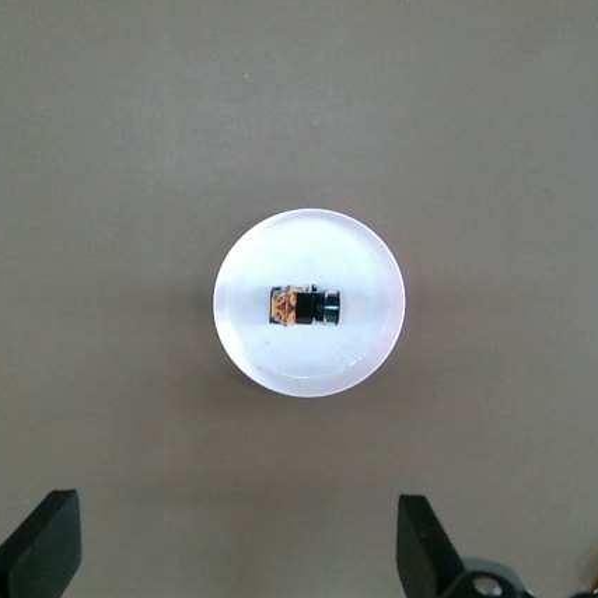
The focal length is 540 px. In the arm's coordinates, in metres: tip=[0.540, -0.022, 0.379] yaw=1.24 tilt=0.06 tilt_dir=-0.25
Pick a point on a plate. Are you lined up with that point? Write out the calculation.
Plate: at (299, 248)
Where the gripper would land: (263, 305)
Error right in the image ≈ 0.036 m
Error up in the image ≈ 0.055 m
Image right, in the arm's axes = (cos(yaw), sin(yaw)) = (cos(1.24), sin(1.24)) = (0.325, 0.946)
Image up, in the arm's axes = (-sin(yaw), cos(yaw)) = (-0.946, 0.325)
Move = error right · image right + error up · image up = 0.036 · (0.325, 0.946) + 0.055 · (-0.946, 0.325) = (-0.040, 0.052) m
Goal = tip + move = (0.540, -0.022) + (-0.040, 0.052) = (0.500, 0.030) m
Length of the move = √((-0.040)² + 0.052²) = 0.066 m
Lined up (within 0.02 m)? 0.066 ≥ 0.02, so no
